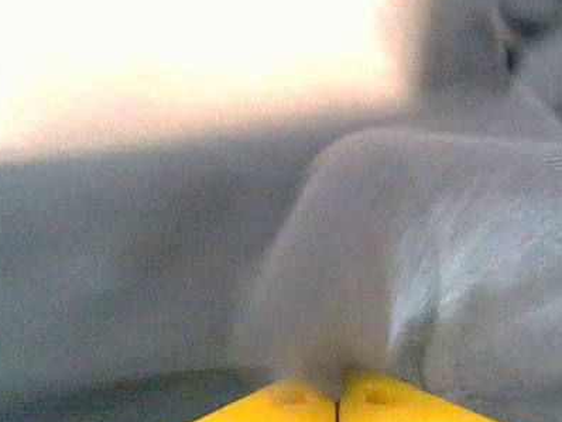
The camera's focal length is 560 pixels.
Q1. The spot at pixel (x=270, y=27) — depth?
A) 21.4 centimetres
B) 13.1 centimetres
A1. B) 13.1 centimetres

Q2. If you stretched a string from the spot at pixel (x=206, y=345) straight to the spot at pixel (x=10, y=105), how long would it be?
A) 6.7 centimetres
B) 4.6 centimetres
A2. A) 6.7 centimetres

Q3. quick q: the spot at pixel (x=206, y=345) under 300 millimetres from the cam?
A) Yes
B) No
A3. A) Yes

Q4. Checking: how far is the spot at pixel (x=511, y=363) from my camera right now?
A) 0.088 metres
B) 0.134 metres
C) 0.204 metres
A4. B) 0.134 metres

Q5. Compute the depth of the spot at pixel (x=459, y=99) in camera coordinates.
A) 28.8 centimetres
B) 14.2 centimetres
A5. B) 14.2 centimetres

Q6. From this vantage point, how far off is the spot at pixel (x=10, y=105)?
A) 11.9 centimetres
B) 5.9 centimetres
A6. A) 11.9 centimetres

